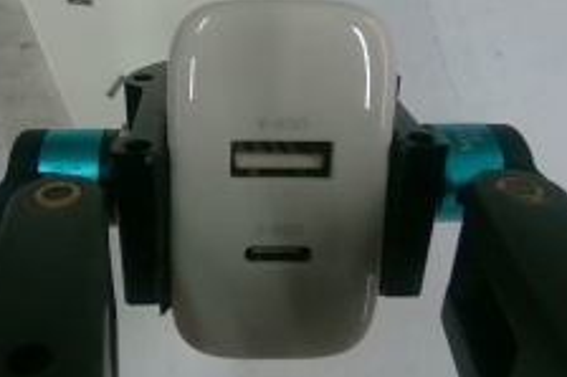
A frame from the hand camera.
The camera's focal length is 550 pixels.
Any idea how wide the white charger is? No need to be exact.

~0.03m

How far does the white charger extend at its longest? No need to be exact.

~0.06m

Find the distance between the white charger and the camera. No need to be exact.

~0.09m

